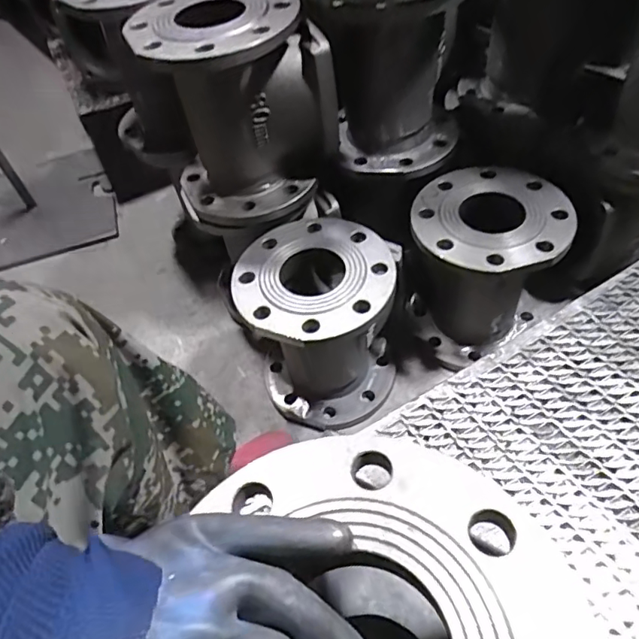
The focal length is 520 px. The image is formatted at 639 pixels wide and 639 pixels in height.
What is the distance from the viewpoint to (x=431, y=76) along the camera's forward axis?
0.637 m

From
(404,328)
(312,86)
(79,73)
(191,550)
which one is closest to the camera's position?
(191,550)

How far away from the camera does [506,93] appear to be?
0.724 m

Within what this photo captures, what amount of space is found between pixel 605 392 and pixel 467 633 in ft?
1.229

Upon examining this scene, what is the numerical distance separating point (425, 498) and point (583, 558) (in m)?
0.265

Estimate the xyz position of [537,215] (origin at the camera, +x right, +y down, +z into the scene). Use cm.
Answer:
(26.1, -12.4, 62.1)

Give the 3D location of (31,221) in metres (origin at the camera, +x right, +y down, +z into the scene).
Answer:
(-0.579, -0.197, 1.044)

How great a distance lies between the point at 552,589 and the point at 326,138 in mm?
529

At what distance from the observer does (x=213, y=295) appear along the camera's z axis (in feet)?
2.988

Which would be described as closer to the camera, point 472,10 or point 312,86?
point 312,86

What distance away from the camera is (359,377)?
2.406 ft

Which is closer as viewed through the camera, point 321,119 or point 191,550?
point 191,550

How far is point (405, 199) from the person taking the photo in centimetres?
72.2

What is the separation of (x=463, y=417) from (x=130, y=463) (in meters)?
0.314

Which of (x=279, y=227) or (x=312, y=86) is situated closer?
(x=312, y=86)

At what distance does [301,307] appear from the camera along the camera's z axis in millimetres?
592

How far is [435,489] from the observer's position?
0.252 meters

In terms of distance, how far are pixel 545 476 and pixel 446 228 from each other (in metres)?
0.306

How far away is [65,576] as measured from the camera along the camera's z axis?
0.706 feet

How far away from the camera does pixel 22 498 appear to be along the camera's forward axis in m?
0.285

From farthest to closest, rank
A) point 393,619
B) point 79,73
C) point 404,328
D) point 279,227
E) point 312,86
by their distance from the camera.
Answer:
1. point 79,73
2. point 404,328
3. point 279,227
4. point 312,86
5. point 393,619

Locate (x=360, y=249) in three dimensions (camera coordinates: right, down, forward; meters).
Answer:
(0.051, -0.088, 0.647)

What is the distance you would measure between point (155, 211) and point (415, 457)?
3.188 feet
